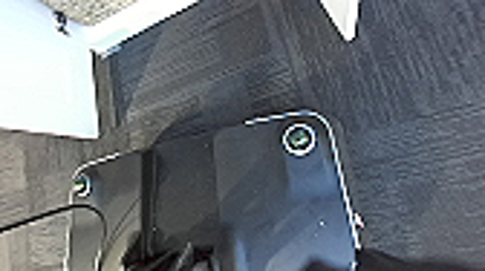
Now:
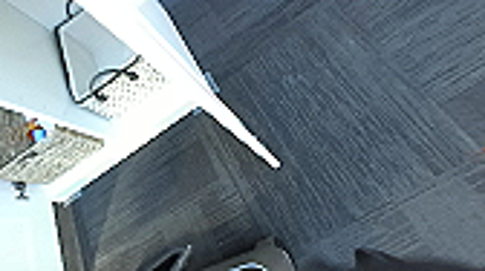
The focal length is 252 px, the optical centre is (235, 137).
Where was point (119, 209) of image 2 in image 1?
[157, 68]
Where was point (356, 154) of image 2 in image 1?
[449, 45]
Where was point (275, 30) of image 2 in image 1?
out of view
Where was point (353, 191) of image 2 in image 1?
[429, 87]
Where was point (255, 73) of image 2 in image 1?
out of view
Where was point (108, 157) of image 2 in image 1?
[153, 7]
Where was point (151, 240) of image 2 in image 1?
[185, 104]
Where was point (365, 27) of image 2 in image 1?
out of view
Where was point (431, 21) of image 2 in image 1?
out of view
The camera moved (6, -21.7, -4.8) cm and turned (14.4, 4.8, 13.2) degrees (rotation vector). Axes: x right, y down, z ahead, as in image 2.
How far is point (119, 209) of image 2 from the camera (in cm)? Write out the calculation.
Same point in image 1: (157, 68)
Lens distortion: small
With the camera's turn undone = (157, 68) rotated by (-14.4, -4.8, -13.2) degrees = (129, 153)
Shift in y = 153 − 209 = -56 px
Pixels from centre = 153 − 137 = 16 px
Depth = (focal length × move down − pixels from centre × move ahead) / shift = (252 × (-21.7) − 16 × (-4.8)) / (-56) = (-5468.4 − (-76.8)) / (-56) = -5391.6 / (-56) = 96.3 cm
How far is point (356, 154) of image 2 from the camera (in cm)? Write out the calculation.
Same point in image 1: (449, 45)
Lens distortion: small
With the camera's turn undone = (449, 45) rotated by (-14.4, -4.8, -13.2) degrees = (386, 77)
Shift in y = 77 − 154 = -77 px
Pixels from centre = 77 − 137 = -60 px
Depth = (focal length × move down − pixels from centre × move ahead) / shift = (252 × (-21.7) − (-60) × (-4.8)) / (-77) = (-5468.4 − 288) / (-77) = -5756.4 / (-77) = 74.8 cm
